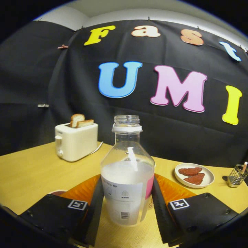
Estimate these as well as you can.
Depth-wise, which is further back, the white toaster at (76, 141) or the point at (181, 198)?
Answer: Measured from the camera, the farther of the white toaster at (76, 141) and the point at (181, 198) is the white toaster at (76, 141).
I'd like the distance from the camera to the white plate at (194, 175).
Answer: The z-distance from the camera to the white plate at (194, 175) is 36.9 centimeters.
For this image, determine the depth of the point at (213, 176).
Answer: The distance between the lens and the point at (213, 176) is 31.0 centimeters.
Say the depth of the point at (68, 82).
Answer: The distance from the camera to the point at (68, 82) is 88.7 centimeters.
